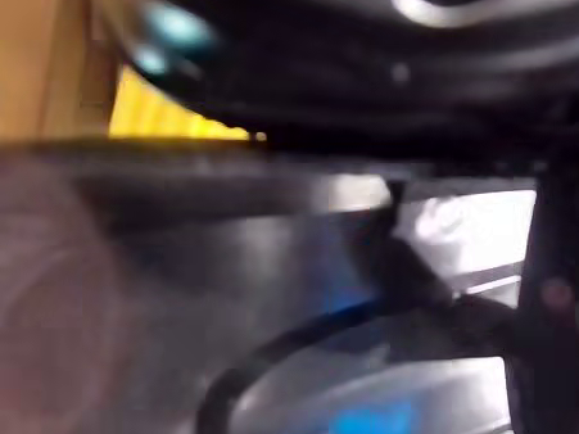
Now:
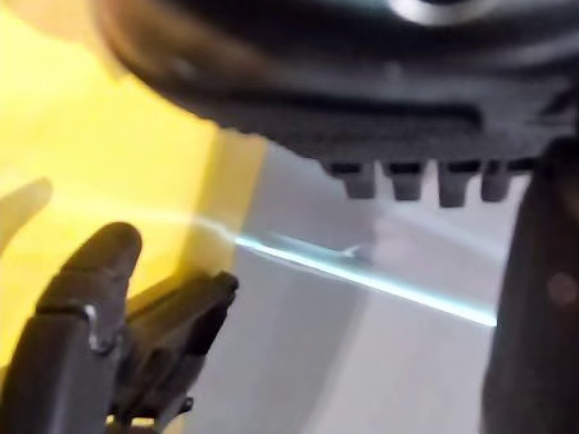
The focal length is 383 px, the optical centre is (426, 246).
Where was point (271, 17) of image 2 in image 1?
on the gripper
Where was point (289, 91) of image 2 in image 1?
on the gripper
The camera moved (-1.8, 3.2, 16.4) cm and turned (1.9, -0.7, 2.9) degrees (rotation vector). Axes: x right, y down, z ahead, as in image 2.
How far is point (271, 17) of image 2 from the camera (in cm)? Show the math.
Same point in image 1: it moves with the camera, so can't triangulate
Depth ≈ 4.3 cm
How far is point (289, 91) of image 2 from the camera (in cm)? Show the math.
Same point in image 1: it moves with the camera, so can't triangulate
Depth ≈ 5.0 cm
